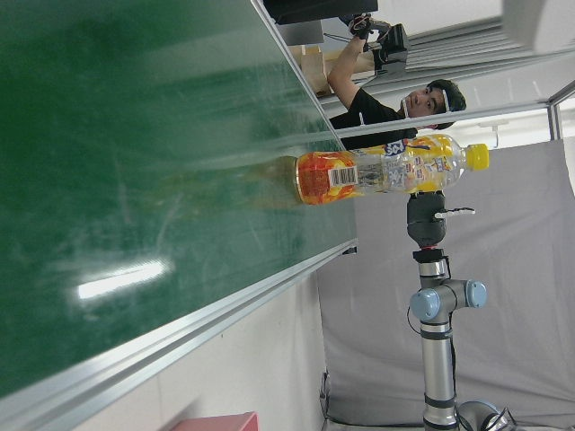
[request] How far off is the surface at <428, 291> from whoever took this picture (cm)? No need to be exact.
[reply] approx. 109cm
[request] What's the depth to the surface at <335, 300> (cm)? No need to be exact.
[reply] approx. 163cm
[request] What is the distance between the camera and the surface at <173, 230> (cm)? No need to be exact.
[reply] approx. 20cm
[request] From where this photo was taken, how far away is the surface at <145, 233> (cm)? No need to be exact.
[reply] approx. 18cm
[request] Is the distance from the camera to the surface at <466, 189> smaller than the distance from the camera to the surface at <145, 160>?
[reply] no
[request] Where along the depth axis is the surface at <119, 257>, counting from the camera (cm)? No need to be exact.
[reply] approx. 16cm
